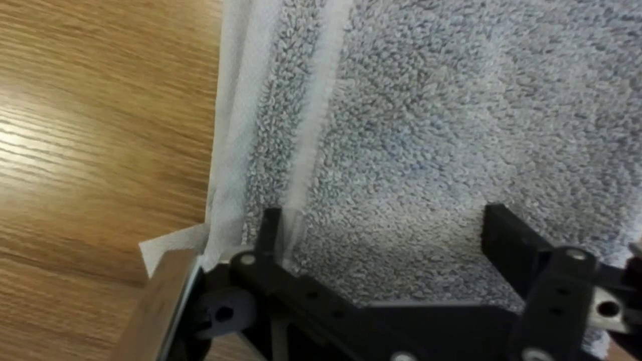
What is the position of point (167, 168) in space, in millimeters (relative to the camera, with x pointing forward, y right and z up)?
(172, -72, 6)

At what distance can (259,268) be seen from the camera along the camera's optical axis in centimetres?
10.9

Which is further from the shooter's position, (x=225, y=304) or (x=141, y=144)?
(x=141, y=144)

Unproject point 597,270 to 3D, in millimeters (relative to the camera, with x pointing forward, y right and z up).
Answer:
(110, 82, -26)

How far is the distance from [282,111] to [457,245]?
0.317 ft

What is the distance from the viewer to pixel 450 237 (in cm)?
16.3

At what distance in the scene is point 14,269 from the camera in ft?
0.60

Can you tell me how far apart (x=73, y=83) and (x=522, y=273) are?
8.06 inches

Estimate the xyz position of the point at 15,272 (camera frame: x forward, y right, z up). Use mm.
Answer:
(182, -151, -45)

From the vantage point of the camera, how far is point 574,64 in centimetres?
15.4

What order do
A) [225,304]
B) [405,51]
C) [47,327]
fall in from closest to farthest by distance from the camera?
[225,304], [405,51], [47,327]

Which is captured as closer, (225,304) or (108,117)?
(225,304)

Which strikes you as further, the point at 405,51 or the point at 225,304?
the point at 405,51

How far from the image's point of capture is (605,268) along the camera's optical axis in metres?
0.12

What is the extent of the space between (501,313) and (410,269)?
0.246 feet

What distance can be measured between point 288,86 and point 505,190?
10.4 centimetres

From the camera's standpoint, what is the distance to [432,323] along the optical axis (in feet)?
0.29

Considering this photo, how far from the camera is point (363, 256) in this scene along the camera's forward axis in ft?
0.54

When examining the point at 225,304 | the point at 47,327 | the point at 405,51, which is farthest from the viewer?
the point at 47,327

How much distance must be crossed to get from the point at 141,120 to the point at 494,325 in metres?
0.16

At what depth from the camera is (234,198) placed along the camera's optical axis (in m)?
0.16

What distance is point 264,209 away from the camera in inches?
6.37

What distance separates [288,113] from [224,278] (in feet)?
0.24
